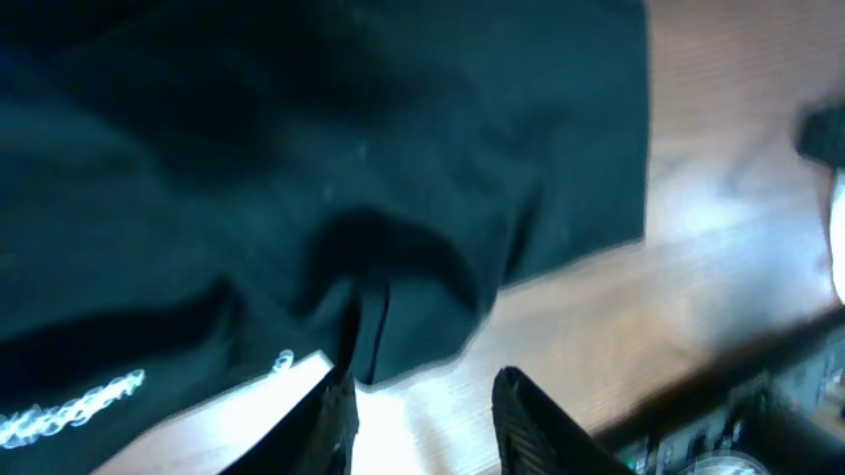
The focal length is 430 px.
> Where would you grab the white logo at (40, 422), its left or right side, to pull it out toward the nearest side edge of the image?
left
> To spot the white logo at (40, 422) near the end of an edge-to-edge sweep of the photo, should the sweep begin at the right or left edge?
right
